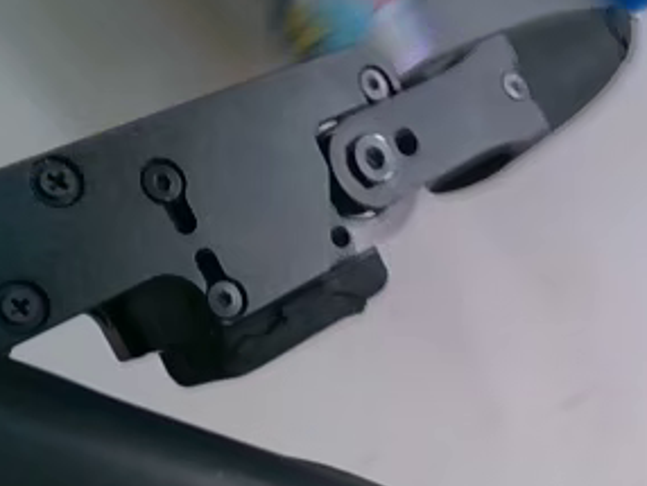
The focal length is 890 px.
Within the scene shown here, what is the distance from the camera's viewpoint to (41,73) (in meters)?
0.26

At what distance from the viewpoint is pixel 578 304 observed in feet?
1.32

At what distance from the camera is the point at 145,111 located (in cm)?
27.7

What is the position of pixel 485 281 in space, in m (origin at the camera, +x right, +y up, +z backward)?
(0.068, -0.016, -0.371)

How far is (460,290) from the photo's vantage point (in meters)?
0.37

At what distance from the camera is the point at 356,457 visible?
38.3 centimetres

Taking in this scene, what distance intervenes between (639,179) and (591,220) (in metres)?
0.03

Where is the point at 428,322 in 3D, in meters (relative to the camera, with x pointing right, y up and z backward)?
(0.044, -0.033, -0.367)

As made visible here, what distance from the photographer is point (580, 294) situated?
401 mm

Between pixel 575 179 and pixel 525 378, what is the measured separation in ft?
0.33

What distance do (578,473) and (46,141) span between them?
33.1 centimetres

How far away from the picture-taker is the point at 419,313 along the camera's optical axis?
0.36m

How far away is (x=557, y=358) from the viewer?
1.355 ft

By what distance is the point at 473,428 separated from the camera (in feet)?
1.34

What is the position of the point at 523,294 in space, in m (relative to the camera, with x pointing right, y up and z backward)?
(0.088, -0.023, -0.385)
